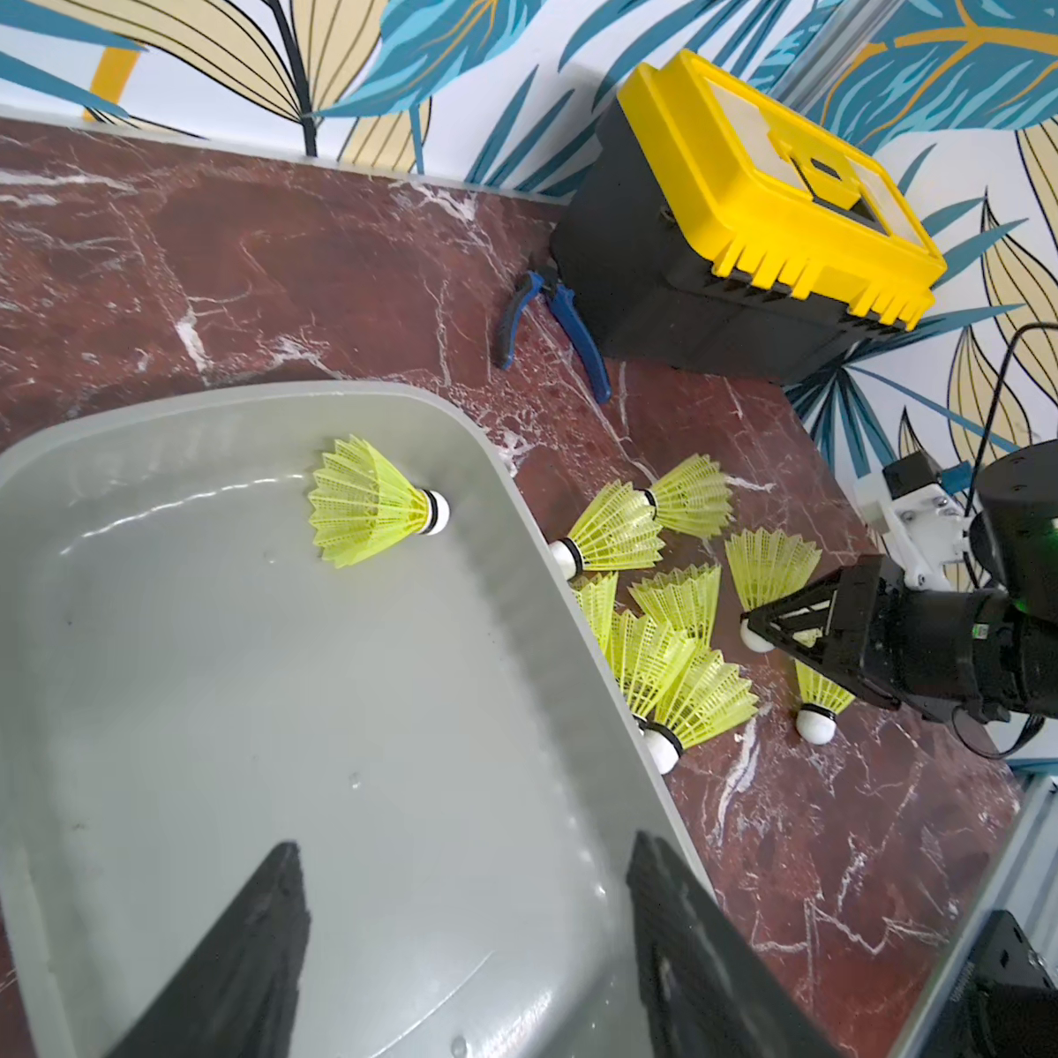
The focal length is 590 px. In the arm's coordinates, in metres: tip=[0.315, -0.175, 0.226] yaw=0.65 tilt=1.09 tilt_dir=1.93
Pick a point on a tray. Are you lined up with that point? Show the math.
Tray: pixel (213, 696)
Going straight down, the gripper lands at: (227, 893)
Offset right in the picture: about -0.022 m
Offset up in the picture: about 0.076 m
Picture right, in the arm's axes = (cos(yaw), sin(yaw)) = (cos(0.65), sin(0.65)) = (0.796, 0.605)
Picture up, in the arm's axes = (-sin(yaw), cos(yaw)) = (-0.605, 0.796)
Move = offset right * picture right + offset up * picture up = -0.022 * (0.796, 0.605) + 0.076 * (-0.605, 0.796) = (-0.063, 0.047) m
Target = tip + move = (0.315, -0.175) + (-0.063, 0.047) = (0.252, -0.128) m
Distance to move = sqrt((-0.063)^2 + 0.047^2) = 0.079 m
Lined up (within 0.02 m)? 0.079 >= 0.02, so no
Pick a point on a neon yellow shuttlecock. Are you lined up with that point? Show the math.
Neon yellow shuttlecock: pixel (613, 535)
Going straight down, the gripper lands at: (227, 893)
Offset right in the picture: about 0.202 m
Offset up in the picture: about 0.198 m
Picture right, in the arm's axes = (cos(yaw), sin(yaw)) = (cos(0.65), sin(0.65)) = (0.796, 0.605)
Picture up, in the arm's axes = (-sin(yaw), cos(yaw)) = (-0.605, 0.796)
Move = offset right * picture right + offset up * picture up = 0.202 * (0.796, 0.605) + 0.198 * (-0.605, 0.796) = (0.041, 0.280) m
Target = tip + move = (0.315, -0.175) + (0.041, 0.280) = (0.356, 0.105) m
Distance to move = sqrt(0.041^2 + 0.280^2) = 0.283 m
Lined up (within 0.02 m)? 0.283 >= 0.02, so no
